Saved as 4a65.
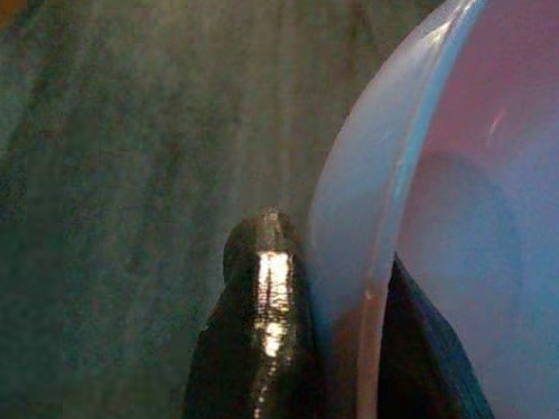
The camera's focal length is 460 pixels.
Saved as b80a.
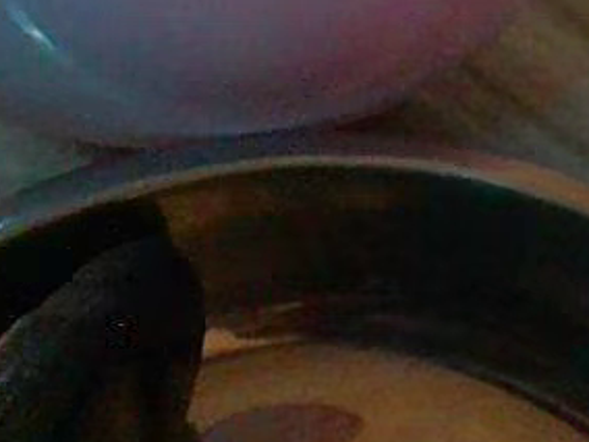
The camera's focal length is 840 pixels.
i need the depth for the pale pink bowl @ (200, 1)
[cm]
8.8 cm

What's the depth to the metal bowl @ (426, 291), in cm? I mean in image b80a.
11.9 cm

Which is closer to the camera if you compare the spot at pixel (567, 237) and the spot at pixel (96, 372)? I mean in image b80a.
the spot at pixel (96, 372)

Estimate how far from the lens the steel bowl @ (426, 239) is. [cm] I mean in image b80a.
11.6 cm

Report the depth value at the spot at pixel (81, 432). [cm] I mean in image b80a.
6.9 cm

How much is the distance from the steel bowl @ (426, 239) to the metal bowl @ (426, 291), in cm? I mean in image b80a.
0.8 cm

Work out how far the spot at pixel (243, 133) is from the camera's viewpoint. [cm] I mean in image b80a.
11.4 cm

